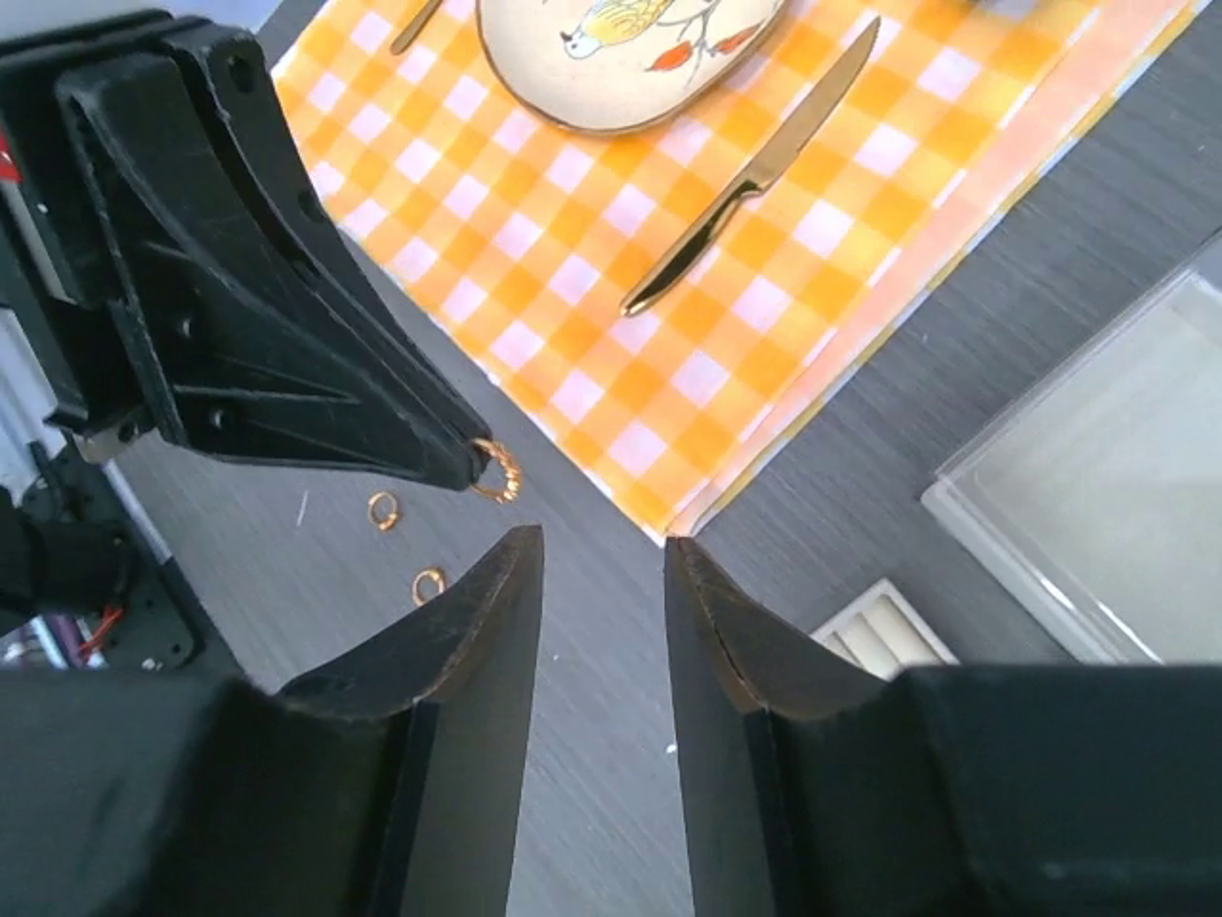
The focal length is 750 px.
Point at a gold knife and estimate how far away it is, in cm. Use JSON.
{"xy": [795, 132], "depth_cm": 41.7}
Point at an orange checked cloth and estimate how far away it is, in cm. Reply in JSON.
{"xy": [516, 224], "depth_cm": 46.3}
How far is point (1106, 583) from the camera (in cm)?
30.3
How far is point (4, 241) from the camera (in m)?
0.159
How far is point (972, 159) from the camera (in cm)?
38.4
